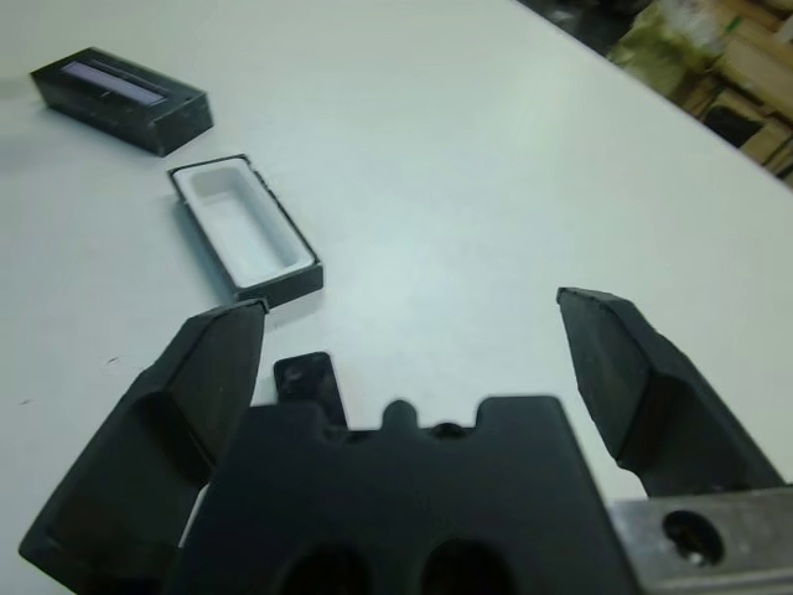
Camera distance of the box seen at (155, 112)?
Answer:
0.245 m
